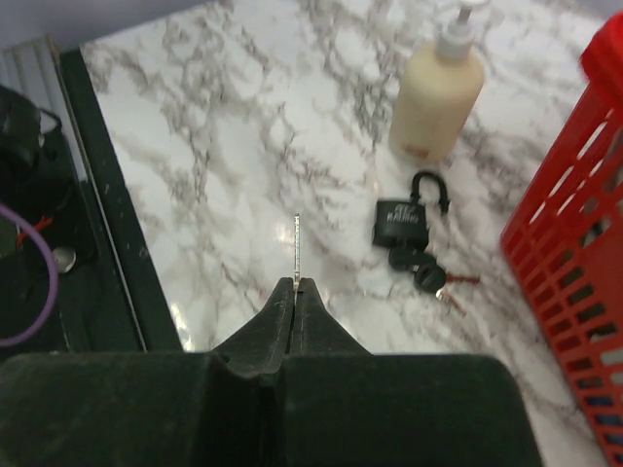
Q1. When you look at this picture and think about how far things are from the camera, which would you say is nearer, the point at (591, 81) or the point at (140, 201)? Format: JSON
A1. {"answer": "point at (591, 81)"}

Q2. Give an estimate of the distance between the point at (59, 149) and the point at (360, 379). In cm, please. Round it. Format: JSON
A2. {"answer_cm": 56}

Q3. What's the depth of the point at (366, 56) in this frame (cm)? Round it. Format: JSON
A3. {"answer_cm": 53}

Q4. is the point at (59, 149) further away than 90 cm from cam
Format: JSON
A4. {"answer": false}

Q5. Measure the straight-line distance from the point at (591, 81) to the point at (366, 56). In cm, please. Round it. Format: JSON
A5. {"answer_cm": 37}

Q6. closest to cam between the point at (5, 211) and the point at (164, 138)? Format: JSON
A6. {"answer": "point at (5, 211)"}

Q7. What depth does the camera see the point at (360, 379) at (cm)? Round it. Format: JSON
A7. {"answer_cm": 3}

